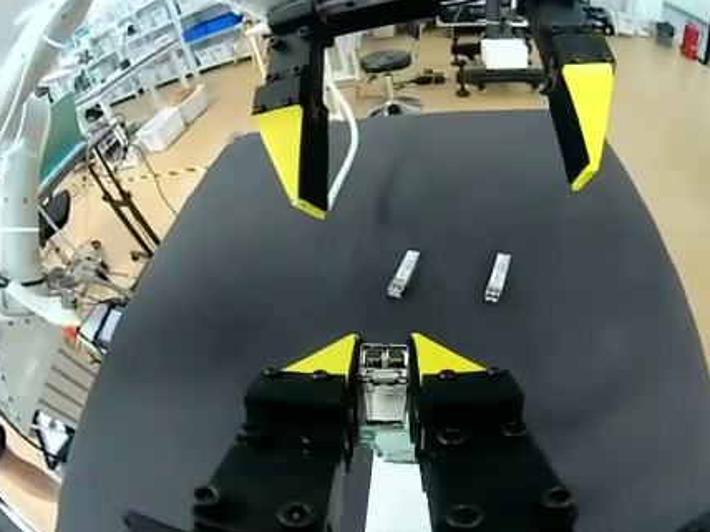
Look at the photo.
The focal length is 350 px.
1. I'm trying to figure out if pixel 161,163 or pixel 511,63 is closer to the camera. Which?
pixel 511,63
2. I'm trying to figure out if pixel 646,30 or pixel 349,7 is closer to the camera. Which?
pixel 349,7
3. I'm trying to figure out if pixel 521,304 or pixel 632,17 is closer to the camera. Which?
pixel 521,304
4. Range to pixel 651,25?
approx. 7.7 feet
